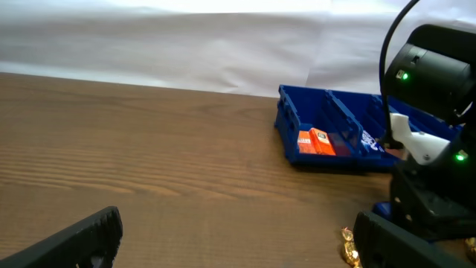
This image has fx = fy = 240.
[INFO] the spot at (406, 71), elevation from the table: 204 mm
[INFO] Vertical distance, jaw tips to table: 171 mm
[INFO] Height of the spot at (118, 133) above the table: 0 mm
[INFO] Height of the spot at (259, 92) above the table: 21 mm
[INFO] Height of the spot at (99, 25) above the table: 138 mm
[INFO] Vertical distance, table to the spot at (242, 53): 113 mm
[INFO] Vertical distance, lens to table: 253 mm
